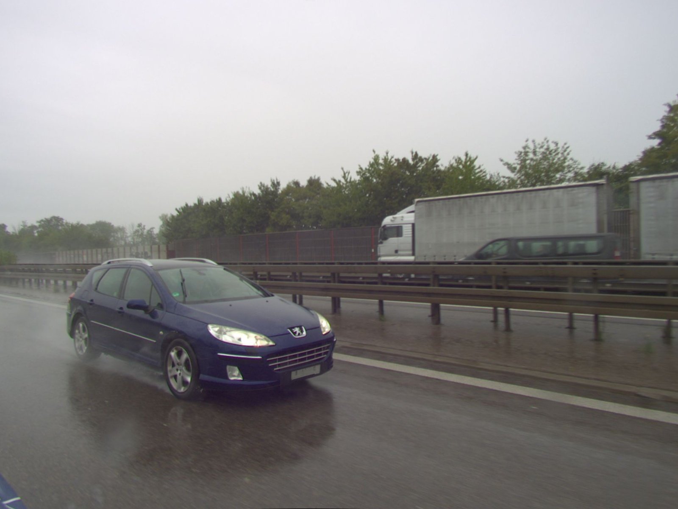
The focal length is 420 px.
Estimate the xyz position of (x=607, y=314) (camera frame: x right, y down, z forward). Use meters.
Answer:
(3.98, 0.87, 6.57)

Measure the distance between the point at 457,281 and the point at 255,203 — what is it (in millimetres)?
36287

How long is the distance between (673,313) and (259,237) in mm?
36887

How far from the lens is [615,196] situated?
640 inches

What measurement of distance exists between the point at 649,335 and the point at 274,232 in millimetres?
35447

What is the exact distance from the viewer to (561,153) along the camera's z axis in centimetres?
2903

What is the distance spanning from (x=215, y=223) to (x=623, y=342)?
42157 millimetres

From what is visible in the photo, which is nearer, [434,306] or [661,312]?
[661,312]

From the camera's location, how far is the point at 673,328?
22.6 feet

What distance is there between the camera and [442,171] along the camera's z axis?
32.9 meters

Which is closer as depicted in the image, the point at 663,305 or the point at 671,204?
the point at 663,305

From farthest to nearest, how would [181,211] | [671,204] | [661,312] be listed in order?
[181,211], [671,204], [661,312]

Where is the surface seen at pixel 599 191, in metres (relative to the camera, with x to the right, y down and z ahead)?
(9.78, -2.30, 16.59)

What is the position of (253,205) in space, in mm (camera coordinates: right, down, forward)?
(-8893, -4896, 43250)

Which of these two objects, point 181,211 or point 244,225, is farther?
point 181,211

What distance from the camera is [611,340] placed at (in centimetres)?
681

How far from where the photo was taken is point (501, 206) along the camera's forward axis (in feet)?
61.3

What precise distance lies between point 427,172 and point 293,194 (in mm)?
16035

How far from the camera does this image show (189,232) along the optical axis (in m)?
51.2

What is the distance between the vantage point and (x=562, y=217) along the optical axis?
56.8 ft

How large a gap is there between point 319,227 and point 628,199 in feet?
91.3

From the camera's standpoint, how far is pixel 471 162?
30.8 metres

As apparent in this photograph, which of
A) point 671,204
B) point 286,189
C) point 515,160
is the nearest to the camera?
point 671,204
